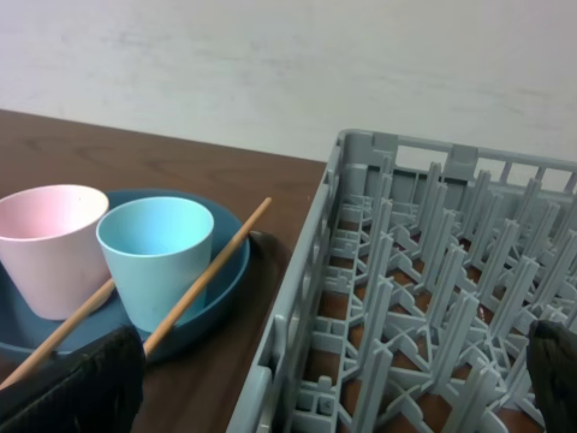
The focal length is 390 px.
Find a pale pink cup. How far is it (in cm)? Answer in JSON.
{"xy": [37, 224], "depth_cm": 28.9}
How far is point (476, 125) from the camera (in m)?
0.546
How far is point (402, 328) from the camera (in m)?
0.314
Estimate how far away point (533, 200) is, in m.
0.412
